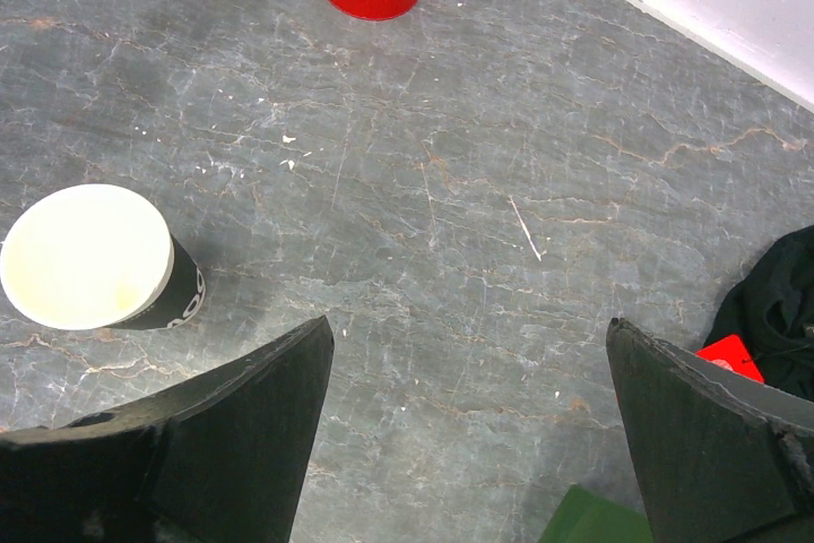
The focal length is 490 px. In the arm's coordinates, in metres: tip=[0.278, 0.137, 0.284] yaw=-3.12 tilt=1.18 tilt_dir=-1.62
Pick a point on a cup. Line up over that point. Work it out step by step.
Cup: pixel (97, 270)
Where the gripper would land: (411, 383)
Error right in the image ≈ -0.194 m
Error up in the image ≈ 0.055 m
Image right, in the arm's axes = (cos(yaw), sin(yaw)) = (cos(-3.12), sin(-3.12)) = (-1.000, -0.022)
Image up, in the arm's axes = (-sin(yaw), cos(yaw)) = (0.022, -1.000)
Move = error right × image right + error up × image up = -0.194 × (-1.000, -0.022) + 0.055 × (0.022, -1.000) = (0.195, -0.051) m
Target = tip + move = (0.278, 0.137) + (0.195, -0.051) = (0.473, 0.086) m
Distance to move = √(0.195² + (-0.051)²) = 0.202 m
Already lined up (within 0.02 m)? 0.202 ≥ 0.02, so no
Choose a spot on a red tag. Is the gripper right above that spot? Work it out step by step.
Red tag: pixel (727, 353)
Where the gripper would land: (411, 383)
Error right in the image ≈ 0.279 m
Error up in the image ≈ 0.028 m
Image right, in the arm's axes = (cos(yaw), sin(yaw)) = (cos(-3.12), sin(-3.12)) = (-1.000, -0.022)
Image up, in the arm's axes = (-sin(yaw), cos(yaw)) = (0.022, -1.000)
Move = error right × image right + error up × image up = 0.279 × (-1.000, -0.022) + 0.028 × (0.022, -1.000) = (-0.278, -0.034) m
Target = tip + move = (0.278, 0.137) + (-0.278, -0.034) = (0.000, 0.103) m
Distance to move = √((-0.278)² + (-0.034)²) = 0.280 m
Lined up (within 0.02 m)? 0.280 ≥ 0.02, so no
